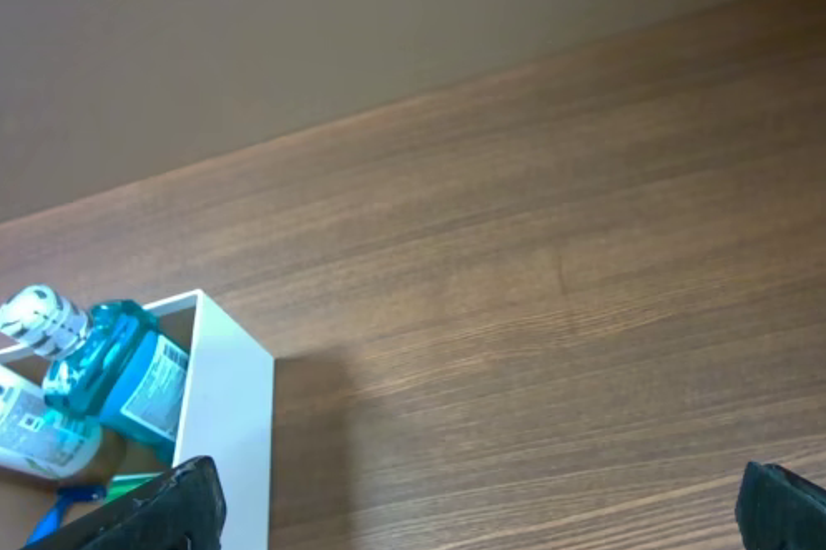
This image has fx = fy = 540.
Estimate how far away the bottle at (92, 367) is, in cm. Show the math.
Actual span ≈ 7.4 cm
Endpoints: (69, 416), (124, 301)
Span in the image = √((124 - 69)² + (416 - 301)²) = 127 px
Depth = focal length × actual span / span in the image = 540 × 7.4 / 127 = 31.5 cm
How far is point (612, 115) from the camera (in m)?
0.558
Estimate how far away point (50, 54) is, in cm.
52.8
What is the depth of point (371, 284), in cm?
48.4
